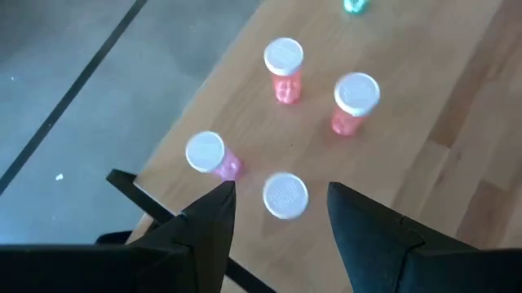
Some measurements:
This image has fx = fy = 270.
Give your best guess for how wide the white cap @ (357, 92) is. Measure in inches. 1 inch
